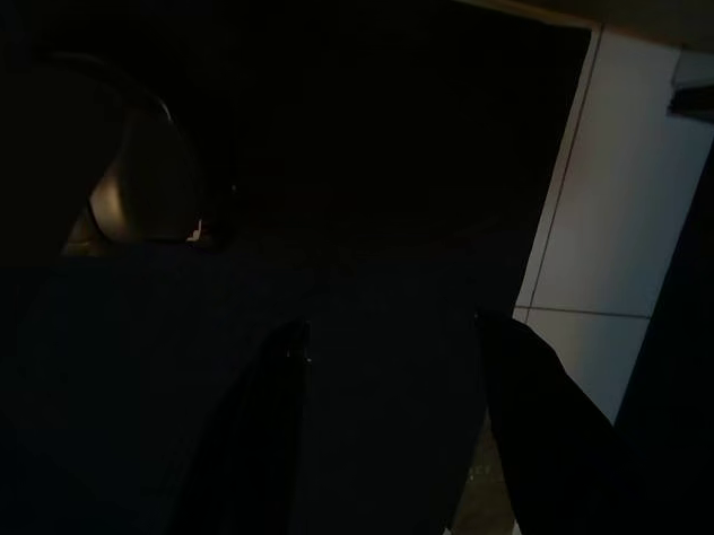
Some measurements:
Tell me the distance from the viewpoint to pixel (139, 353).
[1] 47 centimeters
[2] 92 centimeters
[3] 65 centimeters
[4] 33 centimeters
[3] 65 centimeters
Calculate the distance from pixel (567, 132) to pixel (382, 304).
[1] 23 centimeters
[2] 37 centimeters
[2] 37 centimeters
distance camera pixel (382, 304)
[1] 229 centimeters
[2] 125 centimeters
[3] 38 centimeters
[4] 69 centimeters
[4] 69 centimeters
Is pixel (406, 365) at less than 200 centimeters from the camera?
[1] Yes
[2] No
[1] Yes
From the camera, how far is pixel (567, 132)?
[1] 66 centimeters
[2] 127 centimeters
[1] 66 centimeters
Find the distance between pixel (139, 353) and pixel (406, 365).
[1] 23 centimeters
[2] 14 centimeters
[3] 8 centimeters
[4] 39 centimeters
[4] 39 centimeters
